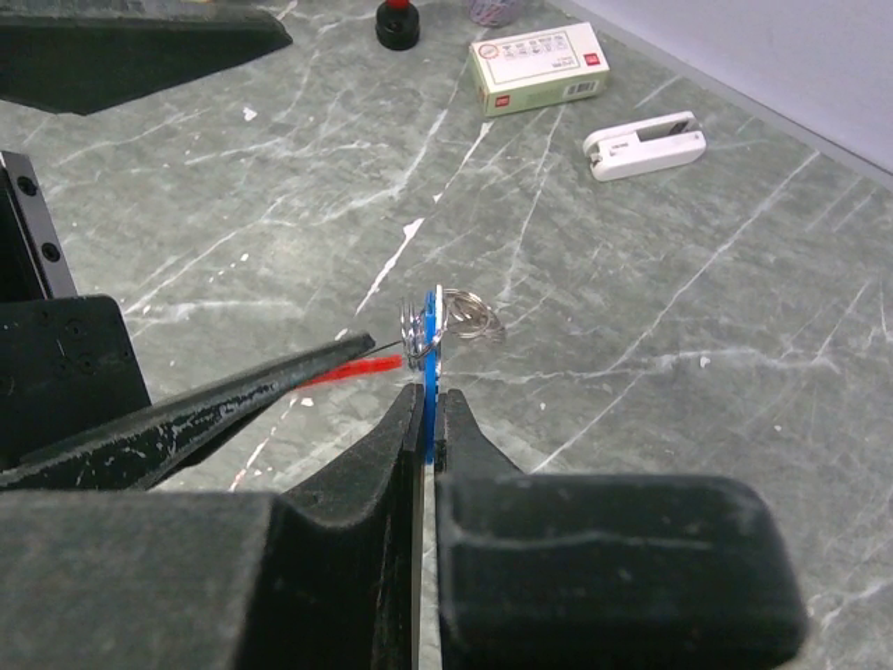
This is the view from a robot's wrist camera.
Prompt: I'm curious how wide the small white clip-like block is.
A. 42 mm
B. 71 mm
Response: A

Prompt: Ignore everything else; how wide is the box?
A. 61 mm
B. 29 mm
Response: A

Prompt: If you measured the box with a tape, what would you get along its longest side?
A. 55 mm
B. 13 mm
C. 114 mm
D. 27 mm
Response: C

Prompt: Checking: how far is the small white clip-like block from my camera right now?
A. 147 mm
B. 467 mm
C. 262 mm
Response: B

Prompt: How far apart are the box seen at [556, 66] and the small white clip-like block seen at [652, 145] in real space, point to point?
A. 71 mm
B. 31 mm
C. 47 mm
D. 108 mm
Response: D

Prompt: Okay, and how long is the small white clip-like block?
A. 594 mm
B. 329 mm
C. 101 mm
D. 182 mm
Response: C

